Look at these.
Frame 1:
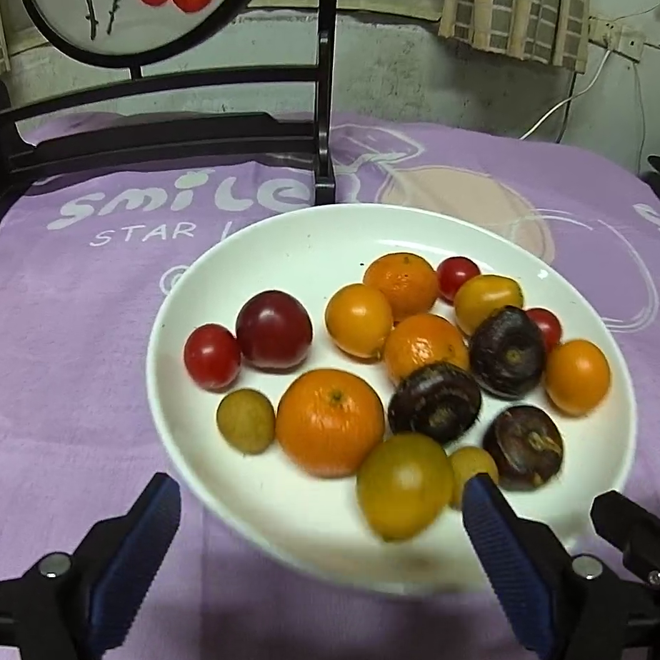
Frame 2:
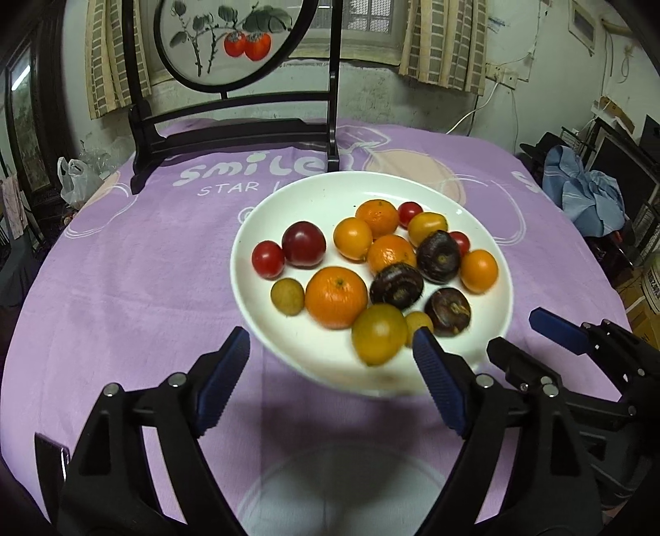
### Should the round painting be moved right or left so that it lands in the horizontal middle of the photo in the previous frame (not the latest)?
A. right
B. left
A.

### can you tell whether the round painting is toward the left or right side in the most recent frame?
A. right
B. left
B.

